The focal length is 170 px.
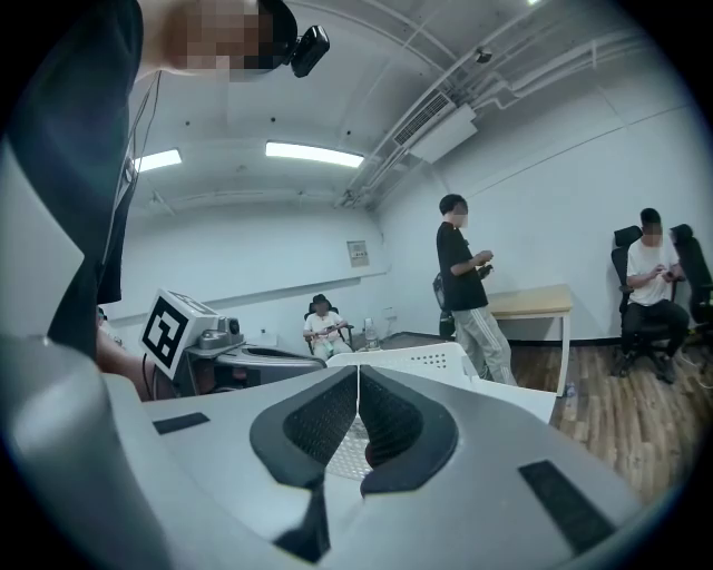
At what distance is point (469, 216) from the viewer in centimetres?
208.4

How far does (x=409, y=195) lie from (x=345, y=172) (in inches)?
50.01

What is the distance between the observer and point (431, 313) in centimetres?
293.5

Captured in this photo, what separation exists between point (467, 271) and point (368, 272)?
2.56 m

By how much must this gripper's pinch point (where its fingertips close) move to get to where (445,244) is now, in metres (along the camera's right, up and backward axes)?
(0.635, 0.343, -1.011)

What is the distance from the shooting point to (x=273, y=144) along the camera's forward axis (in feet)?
4.52

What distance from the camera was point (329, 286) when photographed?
10.421 feet

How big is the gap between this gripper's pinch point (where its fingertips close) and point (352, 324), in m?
3.25

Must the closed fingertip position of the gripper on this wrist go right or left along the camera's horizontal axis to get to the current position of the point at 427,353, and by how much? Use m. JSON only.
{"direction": "right", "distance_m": 0.191}

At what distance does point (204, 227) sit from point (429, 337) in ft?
14.81

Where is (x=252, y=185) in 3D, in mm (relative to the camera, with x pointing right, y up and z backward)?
(-1723, 1630, -2271)

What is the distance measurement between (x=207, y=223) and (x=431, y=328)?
4442mm

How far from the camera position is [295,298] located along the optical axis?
2.87 meters

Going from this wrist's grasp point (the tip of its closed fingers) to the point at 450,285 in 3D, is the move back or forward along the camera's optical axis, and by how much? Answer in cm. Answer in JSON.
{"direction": "forward", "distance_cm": 104.5}

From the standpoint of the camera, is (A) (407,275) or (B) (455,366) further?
(A) (407,275)

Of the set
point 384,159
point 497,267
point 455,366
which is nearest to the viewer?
point 455,366

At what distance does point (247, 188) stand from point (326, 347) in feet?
8.99

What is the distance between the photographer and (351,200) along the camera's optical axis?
3.33 metres

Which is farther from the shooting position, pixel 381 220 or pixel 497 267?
pixel 381 220

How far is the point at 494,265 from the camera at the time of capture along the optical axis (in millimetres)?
1914

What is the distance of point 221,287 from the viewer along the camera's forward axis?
227.4 cm

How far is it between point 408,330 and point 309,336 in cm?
226.3

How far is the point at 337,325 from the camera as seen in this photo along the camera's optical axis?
2.21m

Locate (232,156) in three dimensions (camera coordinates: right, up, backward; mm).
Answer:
(-1765, 1811, -1706)

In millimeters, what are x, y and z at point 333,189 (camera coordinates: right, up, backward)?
(-453, 1800, -2937)

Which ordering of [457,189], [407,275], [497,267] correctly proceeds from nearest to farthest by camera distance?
[497,267] < [457,189] < [407,275]

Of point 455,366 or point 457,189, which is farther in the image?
point 457,189
